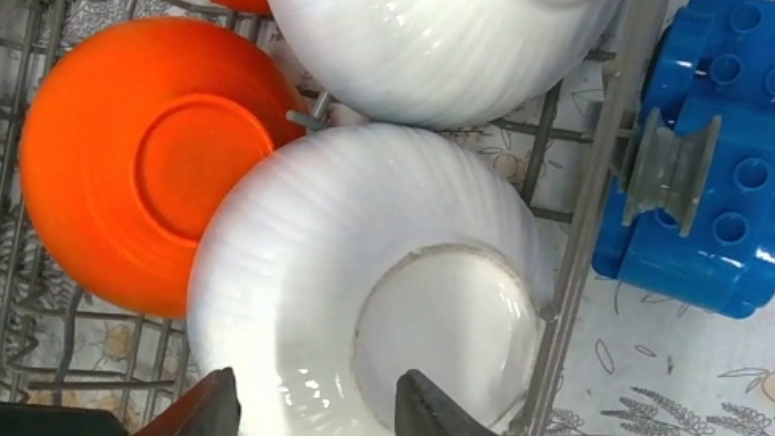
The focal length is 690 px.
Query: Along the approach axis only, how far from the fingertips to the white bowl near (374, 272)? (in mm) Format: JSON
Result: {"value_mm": 32}
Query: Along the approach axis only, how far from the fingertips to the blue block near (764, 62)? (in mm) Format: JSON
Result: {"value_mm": 108}
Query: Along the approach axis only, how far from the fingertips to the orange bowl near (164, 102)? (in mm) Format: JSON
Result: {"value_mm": 98}
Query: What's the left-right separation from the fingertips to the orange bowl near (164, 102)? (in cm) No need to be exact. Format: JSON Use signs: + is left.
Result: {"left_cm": 5}
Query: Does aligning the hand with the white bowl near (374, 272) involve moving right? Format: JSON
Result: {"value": true}
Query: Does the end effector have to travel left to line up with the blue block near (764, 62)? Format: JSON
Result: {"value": false}
